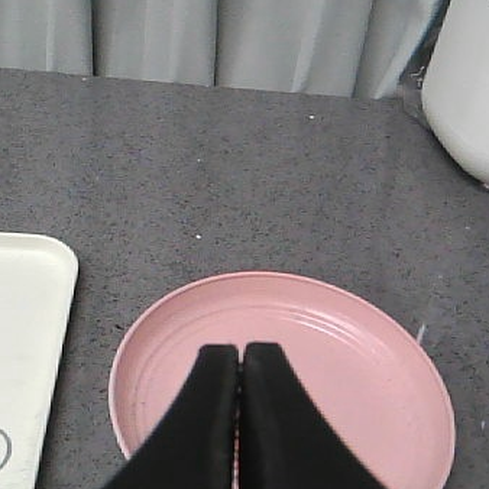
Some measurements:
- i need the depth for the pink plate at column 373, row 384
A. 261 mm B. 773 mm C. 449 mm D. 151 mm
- C. 449 mm
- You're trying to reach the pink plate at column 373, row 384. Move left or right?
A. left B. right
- B. right
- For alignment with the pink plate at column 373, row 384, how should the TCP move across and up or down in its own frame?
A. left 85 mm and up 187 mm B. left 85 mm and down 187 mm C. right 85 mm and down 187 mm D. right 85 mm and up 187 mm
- C. right 85 mm and down 187 mm
